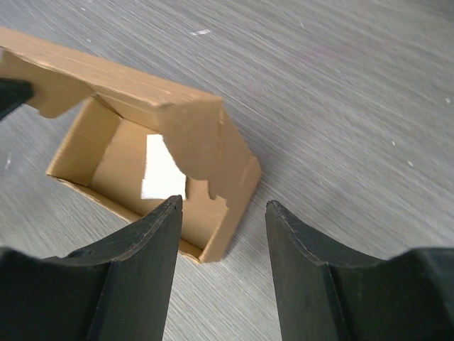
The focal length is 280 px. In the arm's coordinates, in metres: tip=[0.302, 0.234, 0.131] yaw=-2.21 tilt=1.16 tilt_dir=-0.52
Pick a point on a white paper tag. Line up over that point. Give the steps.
White paper tag: pixel (164, 181)
Going straight down, the gripper lands at: (257, 222)
Gap right in the image ≈ -0.093 m
Gap up in the image ≈ 0.043 m
Image right, in the arm's axes = (cos(yaw), sin(yaw)) = (cos(-2.21), sin(-2.21)) = (-0.597, -0.803)
Image up, in the arm's axes = (-sin(yaw), cos(yaw)) = (0.803, -0.597)
Move = gap right × image right + gap up × image up = -0.093 × (-0.597, -0.803) + 0.043 × (0.803, -0.597) = (0.090, 0.049) m
New position = tip + move = (0.302, 0.234) + (0.090, 0.049) = (0.392, 0.283) m
Distance to move = √(0.090² + 0.049²) = 0.102 m
Lined up already (within 0.02 m)? 0.102 ≥ 0.02, so no
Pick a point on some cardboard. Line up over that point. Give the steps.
Cardboard: pixel (98, 134)
Going straight down, the gripper lands at: (257, 222)
Gap right in the image ≈ -0.166 m
Gap up in the image ≈ 0.094 m
Image right, in the arm's axes = (cos(yaw), sin(yaw)) = (cos(-2.21), sin(-2.21)) = (-0.597, -0.803)
Image up, in the arm's axes = (-sin(yaw), cos(yaw)) = (0.803, -0.597)
Move = gap right × image right + gap up × image up = -0.166 × (-0.597, -0.803) + 0.094 × (0.803, -0.597) = (0.175, 0.077) m
New position = tip + move = (0.302, 0.234) + (0.175, 0.077) = (0.477, 0.311) m
Distance to move = √(0.175² + 0.077²) = 0.191 m
Lined up already (within 0.02 m)? 0.191 ≥ 0.02, so no
